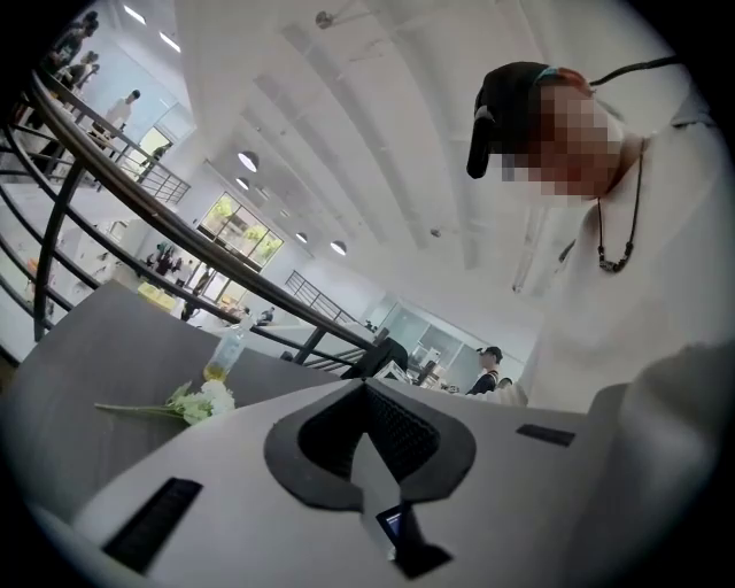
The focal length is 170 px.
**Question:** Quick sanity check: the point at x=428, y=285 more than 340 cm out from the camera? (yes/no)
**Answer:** Yes

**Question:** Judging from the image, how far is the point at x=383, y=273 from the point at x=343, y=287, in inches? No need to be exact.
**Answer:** Best guess: 60 in.

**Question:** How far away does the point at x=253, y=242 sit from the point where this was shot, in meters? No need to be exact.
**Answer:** 6.29 m.

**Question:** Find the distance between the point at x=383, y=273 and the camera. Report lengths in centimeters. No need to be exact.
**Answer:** Its depth is about 534 cm.

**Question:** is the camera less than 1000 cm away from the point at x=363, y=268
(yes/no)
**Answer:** Yes

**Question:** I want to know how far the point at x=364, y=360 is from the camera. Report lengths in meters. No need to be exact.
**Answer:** Estimated at 1.14 m.

